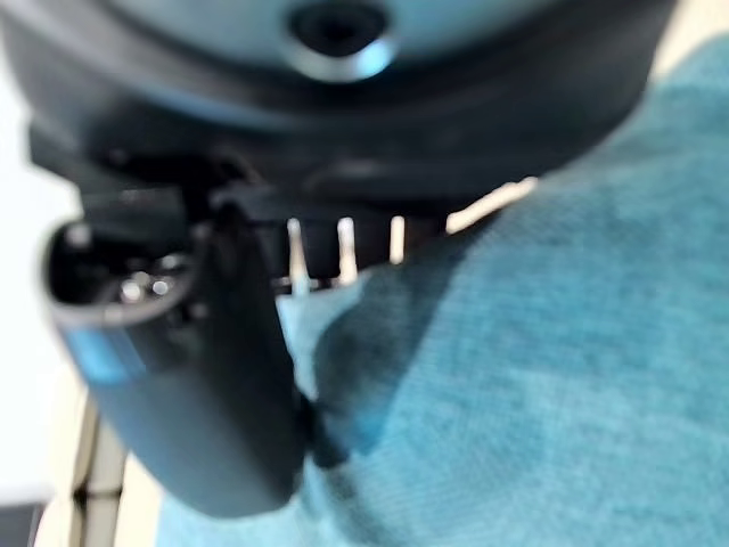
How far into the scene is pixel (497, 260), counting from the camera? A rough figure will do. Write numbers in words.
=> eighty-seven millimetres
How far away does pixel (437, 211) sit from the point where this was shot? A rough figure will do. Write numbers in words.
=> seventy-six millimetres
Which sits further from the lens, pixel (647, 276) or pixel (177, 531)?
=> pixel (177, 531)
